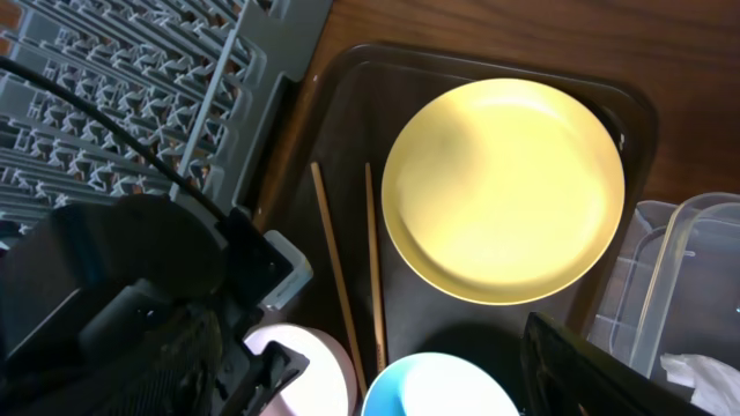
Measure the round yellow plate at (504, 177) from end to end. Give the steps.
Actual span ≈ 18.5 cm
Edge pixels: (382, 191), (623, 191)
Span in pixels = 623 - 382 = 241 px
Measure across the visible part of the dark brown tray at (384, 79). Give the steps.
Actual span ≈ 30.5 cm
Edge pixels: (292, 160), (608, 274)
Span in pixels = sqrt((608 - 292)^2 + (274 - 160)^2) = 336 px
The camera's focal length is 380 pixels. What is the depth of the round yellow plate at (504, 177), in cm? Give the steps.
Depth = focal length * actual span / span in pixels = 380 * 18.5 / 241 = 29.2 cm
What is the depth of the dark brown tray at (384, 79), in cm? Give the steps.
Depth = focal length * actual span / span in pixels = 380 * 30.5 / 336 = 34.5 cm
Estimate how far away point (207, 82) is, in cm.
45.4
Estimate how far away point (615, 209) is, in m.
0.268
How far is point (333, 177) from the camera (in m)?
0.382
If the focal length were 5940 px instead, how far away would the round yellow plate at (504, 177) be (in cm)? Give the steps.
Depth = focal length * actual span / span in pixels = 5940 * 18.5 / 241 = 456.0 cm
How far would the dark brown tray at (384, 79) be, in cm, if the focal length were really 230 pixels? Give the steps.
Depth = focal length * actual span / span in pixels = 230 * 30.5 / 336 = 20.9 cm
